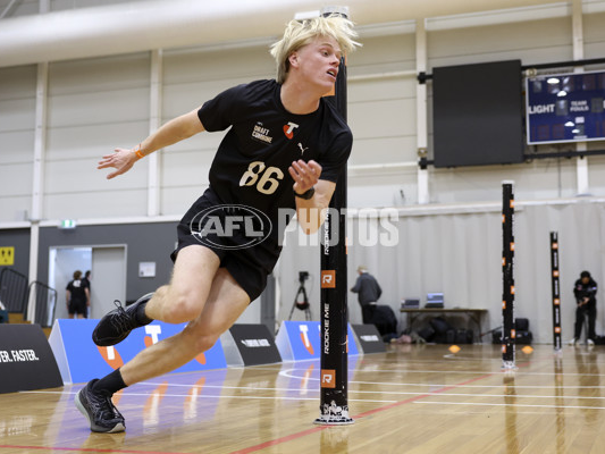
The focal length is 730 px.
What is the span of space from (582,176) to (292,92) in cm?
1425

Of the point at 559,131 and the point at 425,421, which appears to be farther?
the point at 559,131

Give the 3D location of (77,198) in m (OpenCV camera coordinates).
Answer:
(-6.08, -0.78, 19.76)

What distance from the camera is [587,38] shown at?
16602 millimetres

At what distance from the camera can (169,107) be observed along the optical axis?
19268mm

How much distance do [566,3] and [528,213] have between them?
4.92 metres

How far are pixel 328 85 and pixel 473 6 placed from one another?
13.2 m

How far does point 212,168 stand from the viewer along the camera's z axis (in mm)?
3360

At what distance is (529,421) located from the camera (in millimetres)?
3727

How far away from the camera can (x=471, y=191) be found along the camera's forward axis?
55.4 feet

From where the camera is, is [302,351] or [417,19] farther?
[417,19]

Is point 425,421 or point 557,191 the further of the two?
point 557,191

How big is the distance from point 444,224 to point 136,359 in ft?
46.7

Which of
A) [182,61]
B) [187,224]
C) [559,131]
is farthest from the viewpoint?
[182,61]

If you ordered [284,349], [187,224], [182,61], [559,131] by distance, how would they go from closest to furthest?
[187,224]
[284,349]
[559,131]
[182,61]

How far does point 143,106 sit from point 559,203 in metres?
10.7

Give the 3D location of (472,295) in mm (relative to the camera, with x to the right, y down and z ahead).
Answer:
(3857, 1556, 16627)

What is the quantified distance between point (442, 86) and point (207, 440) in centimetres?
1485

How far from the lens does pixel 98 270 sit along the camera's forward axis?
767 inches

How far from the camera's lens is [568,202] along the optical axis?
1596cm

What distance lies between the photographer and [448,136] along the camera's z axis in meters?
16.7

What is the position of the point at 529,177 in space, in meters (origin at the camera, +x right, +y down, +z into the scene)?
(5.12, -1.11, 16.56)

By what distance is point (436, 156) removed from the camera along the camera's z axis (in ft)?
55.2
